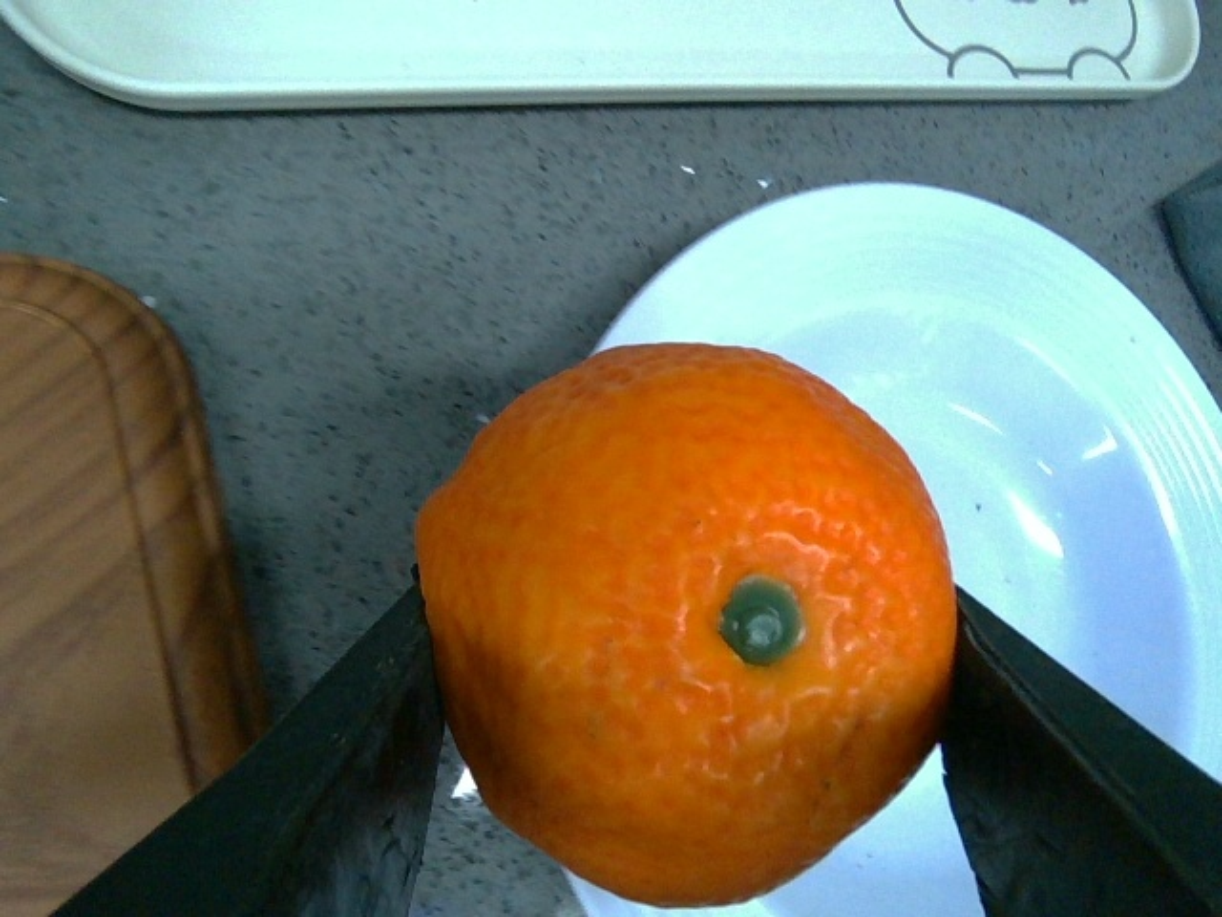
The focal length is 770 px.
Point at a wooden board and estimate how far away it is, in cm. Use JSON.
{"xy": [134, 705], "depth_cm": 14.3}
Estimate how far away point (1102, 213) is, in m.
0.271
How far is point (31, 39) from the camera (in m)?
0.158
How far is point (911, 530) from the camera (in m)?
0.085
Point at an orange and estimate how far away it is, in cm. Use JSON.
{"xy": [669, 486], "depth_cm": 7.8}
